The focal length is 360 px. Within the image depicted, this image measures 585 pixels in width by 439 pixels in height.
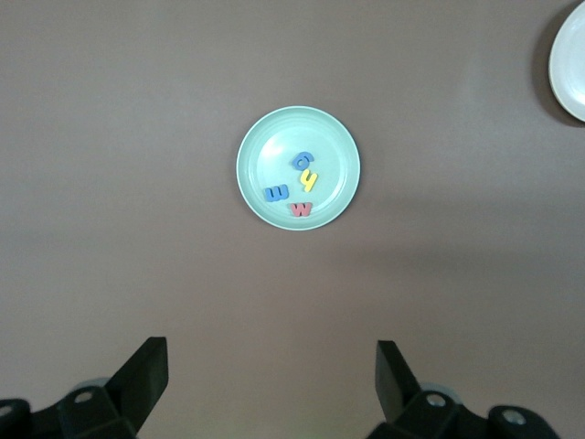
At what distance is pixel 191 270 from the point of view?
63.3 cm

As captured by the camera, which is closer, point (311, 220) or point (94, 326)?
point (311, 220)

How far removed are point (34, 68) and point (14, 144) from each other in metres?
0.134

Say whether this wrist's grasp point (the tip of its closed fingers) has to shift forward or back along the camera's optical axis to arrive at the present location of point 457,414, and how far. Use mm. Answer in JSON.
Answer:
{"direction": "back", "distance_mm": 64}

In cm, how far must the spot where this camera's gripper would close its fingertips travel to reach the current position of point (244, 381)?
56.6

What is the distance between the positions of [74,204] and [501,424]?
691mm

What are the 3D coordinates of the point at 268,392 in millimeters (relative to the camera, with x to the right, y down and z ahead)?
(-52, 323, 673)

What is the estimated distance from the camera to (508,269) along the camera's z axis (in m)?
0.619

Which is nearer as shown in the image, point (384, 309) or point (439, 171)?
point (439, 171)

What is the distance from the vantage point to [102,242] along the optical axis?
62.8 centimetres

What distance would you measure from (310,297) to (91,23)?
580 millimetres

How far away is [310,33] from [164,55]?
0.776 ft

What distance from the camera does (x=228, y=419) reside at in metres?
0.685

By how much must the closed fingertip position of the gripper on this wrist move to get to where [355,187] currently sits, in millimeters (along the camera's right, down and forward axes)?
(107, -121, 410)

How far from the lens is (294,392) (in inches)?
26.45

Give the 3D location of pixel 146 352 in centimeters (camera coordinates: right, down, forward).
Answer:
(-5.6, 4.9, 13.3)

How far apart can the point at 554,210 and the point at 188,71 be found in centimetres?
65.5

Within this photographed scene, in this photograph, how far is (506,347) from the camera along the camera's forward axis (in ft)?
2.117

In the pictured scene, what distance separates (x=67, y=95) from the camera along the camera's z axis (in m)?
0.584

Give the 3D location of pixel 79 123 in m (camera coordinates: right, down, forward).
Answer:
(-0.364, -0.168, 0.592)

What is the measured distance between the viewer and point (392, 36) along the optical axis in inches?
21.88

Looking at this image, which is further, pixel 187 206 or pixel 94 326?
pixel 94 326

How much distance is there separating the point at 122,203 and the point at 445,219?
559mm

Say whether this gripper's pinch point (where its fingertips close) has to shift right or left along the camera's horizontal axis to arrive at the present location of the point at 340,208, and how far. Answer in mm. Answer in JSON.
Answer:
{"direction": "right", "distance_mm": 84}

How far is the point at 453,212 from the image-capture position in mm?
603
